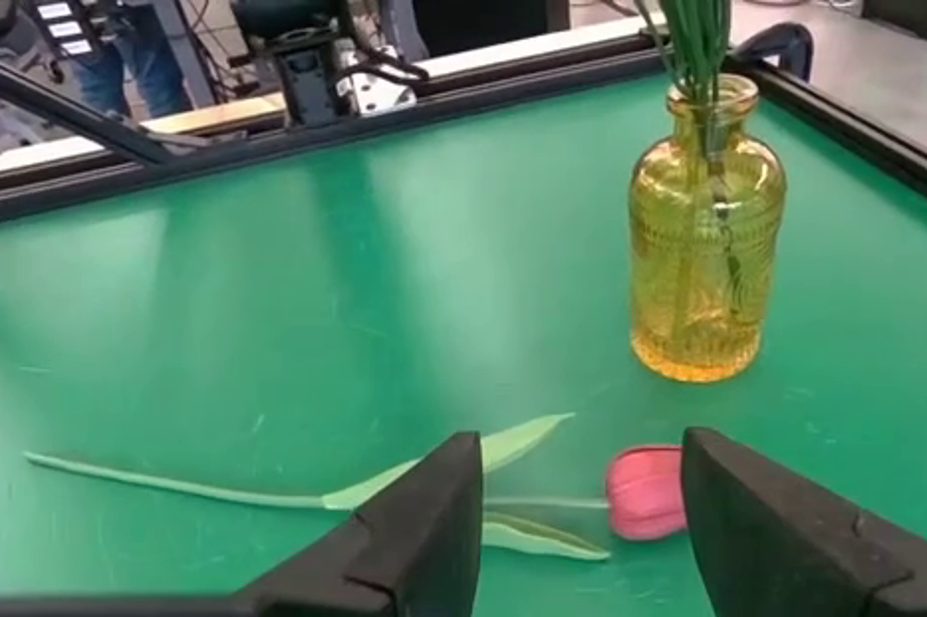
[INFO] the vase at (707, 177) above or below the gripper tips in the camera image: above
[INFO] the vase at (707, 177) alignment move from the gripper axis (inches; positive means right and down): [2.5, -1.4]
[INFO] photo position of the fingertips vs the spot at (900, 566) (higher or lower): higher
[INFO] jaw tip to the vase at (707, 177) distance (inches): 6.6
